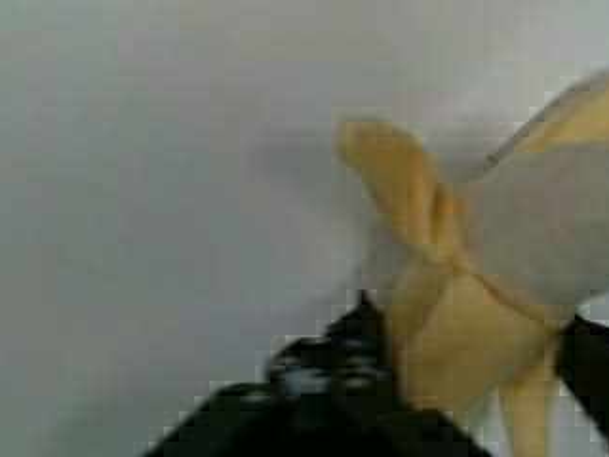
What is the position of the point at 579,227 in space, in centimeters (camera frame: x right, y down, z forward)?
(6.2, 0.0, 12.9)

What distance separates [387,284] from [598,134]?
70 millimetres

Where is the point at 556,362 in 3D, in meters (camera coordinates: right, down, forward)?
(0.068, 0.036, 0.154)

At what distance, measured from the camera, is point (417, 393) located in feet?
0.47

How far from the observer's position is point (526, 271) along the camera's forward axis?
136mm

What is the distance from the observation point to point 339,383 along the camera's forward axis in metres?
0.11

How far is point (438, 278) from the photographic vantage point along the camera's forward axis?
0.14 m

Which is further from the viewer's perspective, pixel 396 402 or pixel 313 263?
pixel 313 263

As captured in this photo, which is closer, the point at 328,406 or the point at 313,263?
the point at 328,406

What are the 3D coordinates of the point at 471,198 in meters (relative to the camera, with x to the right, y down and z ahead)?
(0.043, -0.008, 0.150)

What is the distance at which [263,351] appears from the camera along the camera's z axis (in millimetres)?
169

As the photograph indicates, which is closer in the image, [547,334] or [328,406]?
[328,406]

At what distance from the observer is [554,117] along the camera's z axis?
0.508 ft

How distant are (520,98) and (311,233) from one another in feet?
0.23

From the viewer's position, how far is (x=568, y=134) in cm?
15.1

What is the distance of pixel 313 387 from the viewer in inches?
4.37

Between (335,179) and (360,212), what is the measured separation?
12 millimetres

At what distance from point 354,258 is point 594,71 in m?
0.09

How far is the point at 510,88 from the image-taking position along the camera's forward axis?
0.533ft

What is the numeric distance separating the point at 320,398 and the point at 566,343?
0.258ft

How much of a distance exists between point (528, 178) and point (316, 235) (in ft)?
0.20
